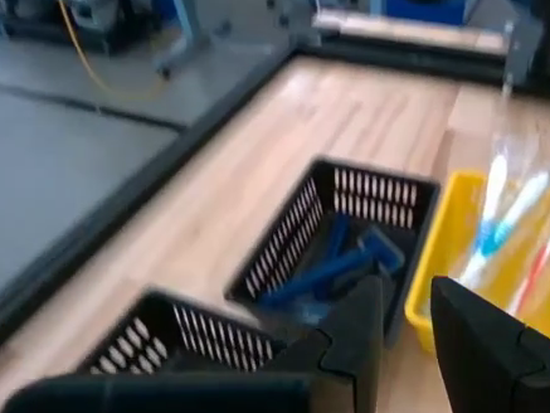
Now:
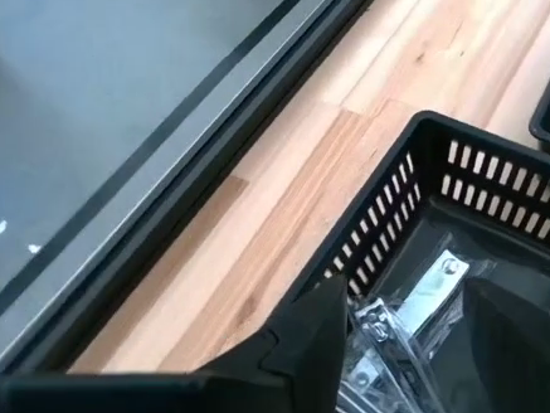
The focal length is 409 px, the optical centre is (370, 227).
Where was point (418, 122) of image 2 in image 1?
[144, 295]
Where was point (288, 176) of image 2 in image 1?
[63, 342]
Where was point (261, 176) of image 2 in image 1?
[37, 344]
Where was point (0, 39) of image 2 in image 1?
out of view
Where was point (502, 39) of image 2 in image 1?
[264, 212]
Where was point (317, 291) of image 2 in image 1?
on the gripper
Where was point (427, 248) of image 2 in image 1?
hidden
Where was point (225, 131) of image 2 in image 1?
[3, 308]
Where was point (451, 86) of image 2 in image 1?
[216, 252]
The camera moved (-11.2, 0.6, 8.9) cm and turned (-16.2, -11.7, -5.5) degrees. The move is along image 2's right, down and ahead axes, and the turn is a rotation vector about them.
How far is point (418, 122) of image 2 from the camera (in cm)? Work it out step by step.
Match in image 1: (144, 295)
Lens distortion: small
Corrected for the turn = (144, 295) rotated by (16.2, 11.7, 5.5) degrees = (244, 161)
Parallax in x = 244 - 418 = -174 px
Pixels from centre = 244 - 370 = -126 px
Depth = (focal length * move right - pixels from centre * move ahead) / parallax = (409 * (-11.2) - (-126) * 8.9) / (-174) = (-4580.8 - (-1121.4)) / (-174) = -3459.4 / (-174) = 19.9 cm
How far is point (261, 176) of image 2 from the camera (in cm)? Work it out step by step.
Match in image 1: (37, 344)
Lens distortion: too large to triangulate
Estimated depth: about 26.1 cm
